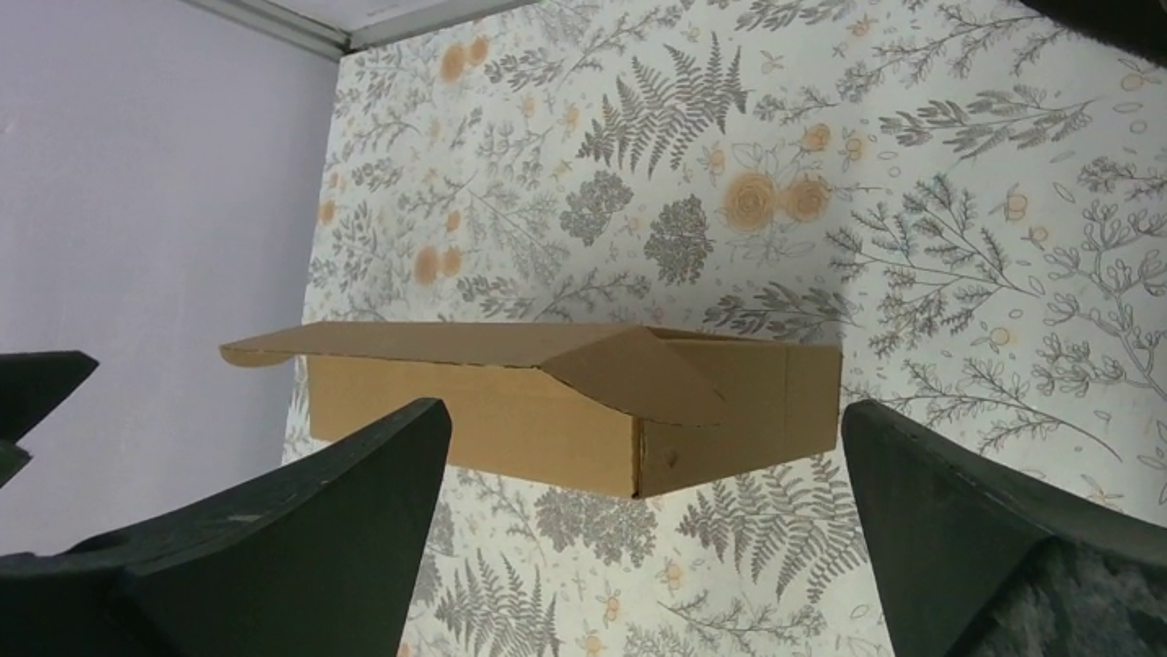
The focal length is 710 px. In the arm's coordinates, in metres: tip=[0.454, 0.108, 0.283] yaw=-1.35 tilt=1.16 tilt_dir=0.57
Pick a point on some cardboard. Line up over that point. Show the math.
Cardboard: at (582, 377)
Spot straight below the gripper: (980, 427)
Error right in the image ≈ -0.067 m
Error up in the image ≈ 0.015 m
Image right, in the arm's axes = (cos(yaw), sin(yaw)) = (cos(-1.35), sin(-1.35)) = (0.219, -0.976)
Image up, in the arm's axes = (-sin(yaw), cos(yaw)) = (0.976, 0.219)
Move = error right · image right + error up · image up = -0.067 · (0.219, -0.976) + 0.015 · (0.976, 0.219) = (0.000, 0.069) m
Goal = tip + move = (0.454, 0.108) + (0.000, 0.069) = (0.454, 0.177) m
Distance to move = √(0.000² + 0.069²) = 0.069 m
Lined up already (within 0.02 m)? 0.069 ≥ 0.02, so no
